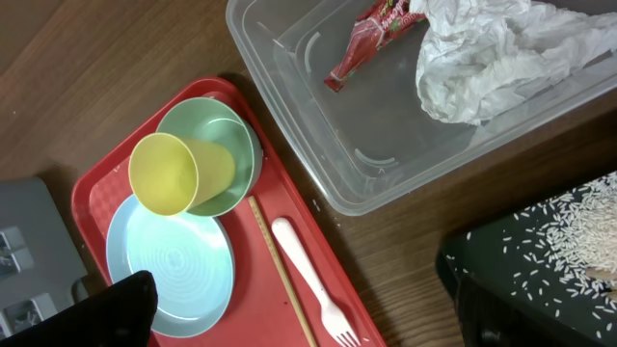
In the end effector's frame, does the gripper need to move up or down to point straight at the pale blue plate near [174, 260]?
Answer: Down
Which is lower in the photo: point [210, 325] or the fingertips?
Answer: Point [210, 325]
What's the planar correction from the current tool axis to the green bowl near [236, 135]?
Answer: Left: 7.7 centimetres / down: 3.4 centimetres
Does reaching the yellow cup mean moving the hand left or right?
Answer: Left
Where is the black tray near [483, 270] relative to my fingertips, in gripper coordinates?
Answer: Right: 16.2 centimetres / down: 12.9 centimetres / forward: 15.1 centimetres
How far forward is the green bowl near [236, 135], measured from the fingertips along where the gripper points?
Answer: Around 25.7 centimetres
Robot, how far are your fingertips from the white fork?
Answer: Around 24.9 centimetres
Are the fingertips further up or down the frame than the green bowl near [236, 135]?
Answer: Down
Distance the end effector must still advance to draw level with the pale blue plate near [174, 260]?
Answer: Around 23.5 centimetres
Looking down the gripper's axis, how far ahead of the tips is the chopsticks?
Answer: Around 19.7 centimetres
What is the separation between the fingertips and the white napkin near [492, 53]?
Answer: Around 25.4 centimetres
